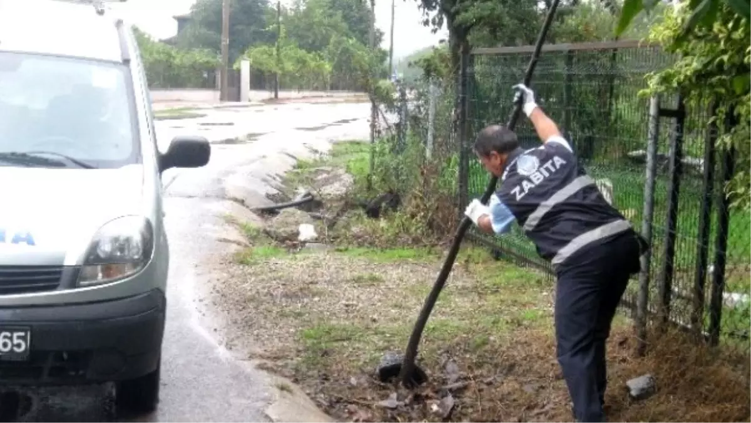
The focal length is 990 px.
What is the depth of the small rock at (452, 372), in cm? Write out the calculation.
Opposite edges: (450, 359), (454, 382)
Physical size ≈ 13.9 cm
Size in pixels = √((454 - 450)² + (382 - 359)²) = 23 px
Depth = focal length × physical size / size in pixels = 990 × 13.9 / 23 = 598.3 cm
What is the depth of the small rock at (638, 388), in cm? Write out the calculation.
Opposite edges: (628, 390), (655, 382)
Physical size ≈ 15.2 cm
Size in pixels = √((655 - 628)² + (390 - 382)²) = 28 px
Depth = focal length × physical size / size in pixels = 990 × 15.2 / 28 = 537.4 cm
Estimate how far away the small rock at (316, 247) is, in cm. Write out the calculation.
Opposite edges: (303, 246), (329, 248)
Physical size ≈ 27.1 cm
Size in pixels = √((329 - 303)² + (248 - 246)²) = 26 px
Depth = focal length × physical size / size in pixels = 990 × 27.1 / 26 = 1031.9 cm
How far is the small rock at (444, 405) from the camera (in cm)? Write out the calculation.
Opposite edges: (432, 413), (455, 400)
Physical size ≈ 14.8 cm
Size in pixels = √((455 - 432)² + (413 - 400)²) = 26 px
Depth = focal length × physical size / size in pixels = 990 × 14.8 / 26 = 563.5 cm
